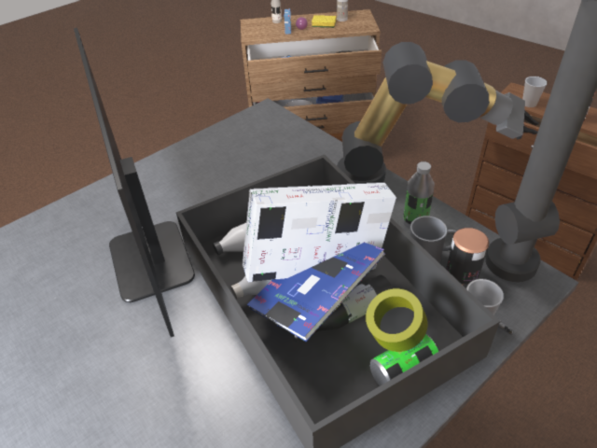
Question: Are the camera and the box at pixel x=311, y=226 more than 2 metres apart? Reply YES or NO.
Answer: NO

Question: Is the bottle at pixel x=419, y=194 at less than 0.51 metres from the camera? Reply YES or NO.
Answer: NO

Question: how far away is pixel x=458, y=105 from the camera in this shot
Give it in m.
Answer: about 1.21 metres

Question: Tell me by how much pixel x=236, y=43 is farther from the camera than the monitor at pixel x=124, y=245. Give it in m.
Answer: about 2.73 metres

Question: Depth reading at the can at pixel x=467, y=255, in m?
Answer: about 1.12 metres

Question: Tell me the distance between the camera and pixel x=530, y=434. Give it in m.
Answer: about 1.82 metres

